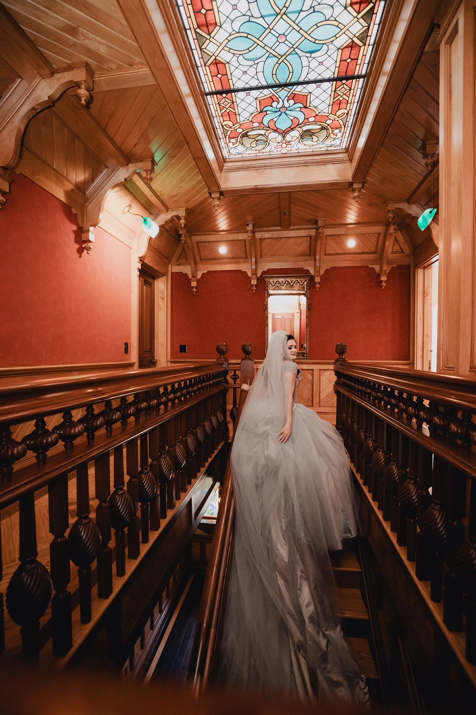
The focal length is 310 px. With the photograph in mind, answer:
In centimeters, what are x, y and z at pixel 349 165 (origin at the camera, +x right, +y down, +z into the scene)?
(153, -263, 426)

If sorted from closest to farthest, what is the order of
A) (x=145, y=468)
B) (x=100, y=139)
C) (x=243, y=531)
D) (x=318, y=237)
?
(x=145, y=468)
(x=243, y=531)
(x=100, y=139)
(x=318, y=237)

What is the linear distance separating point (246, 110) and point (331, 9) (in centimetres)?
125

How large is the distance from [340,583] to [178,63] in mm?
4404

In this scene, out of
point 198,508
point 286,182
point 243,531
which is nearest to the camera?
point 243,531

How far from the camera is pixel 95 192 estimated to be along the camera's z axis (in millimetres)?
3663

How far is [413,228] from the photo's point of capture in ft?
17.6

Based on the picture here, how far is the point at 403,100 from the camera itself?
290cm

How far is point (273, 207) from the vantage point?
5.23 m

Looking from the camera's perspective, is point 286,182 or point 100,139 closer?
point 100,139

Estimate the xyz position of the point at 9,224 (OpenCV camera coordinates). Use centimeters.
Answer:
(-201, -117, 273)

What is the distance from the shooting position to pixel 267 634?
159 centimetres

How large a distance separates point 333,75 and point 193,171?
1.94m

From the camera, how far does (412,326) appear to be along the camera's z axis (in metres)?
5.78

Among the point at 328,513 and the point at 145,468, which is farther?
the point at 328,513

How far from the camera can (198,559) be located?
393 cm

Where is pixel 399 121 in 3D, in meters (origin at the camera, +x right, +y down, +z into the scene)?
(1.64, -2.40, 3.15)

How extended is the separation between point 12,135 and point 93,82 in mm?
804

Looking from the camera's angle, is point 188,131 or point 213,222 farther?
point 213,222

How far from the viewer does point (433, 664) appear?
114cm

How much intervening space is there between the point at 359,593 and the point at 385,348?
15.1 feet

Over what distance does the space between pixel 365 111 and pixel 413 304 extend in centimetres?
351

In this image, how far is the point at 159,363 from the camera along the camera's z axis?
639cm
